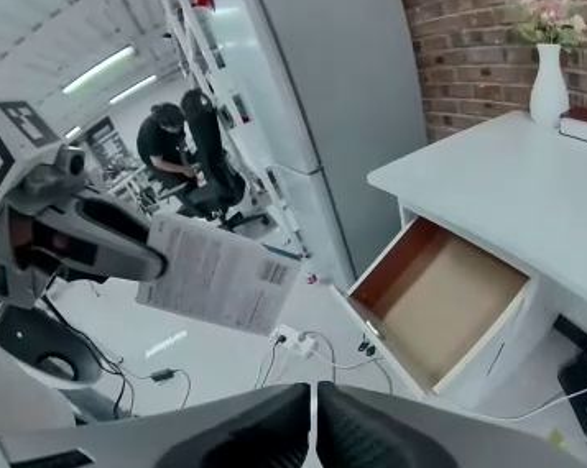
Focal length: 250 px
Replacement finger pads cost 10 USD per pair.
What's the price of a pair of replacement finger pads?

10 USD

Out of the box located at <217, 276> and the surface at <257, 365>, which one is the farther away? Return JSON.

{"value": "surface at <257, 365>"}

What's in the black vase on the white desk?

The vase is white; it holds flowers.

In this image, is the surface at <137, 87> over 800 centimetres away from the camera? Return JSON.

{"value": false}

how far the box located at <217, 276> from the surface at <137, 87>
I need it in centimeters. Return JSON.

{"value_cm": 552.5}

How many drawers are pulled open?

One

How distant is the surface at <110, 293> from the surface at <476, 209>? I need it in centimeters. Return JSON.

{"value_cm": 336.6}

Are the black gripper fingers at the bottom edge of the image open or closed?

They look closed, with only a thin gap between them.

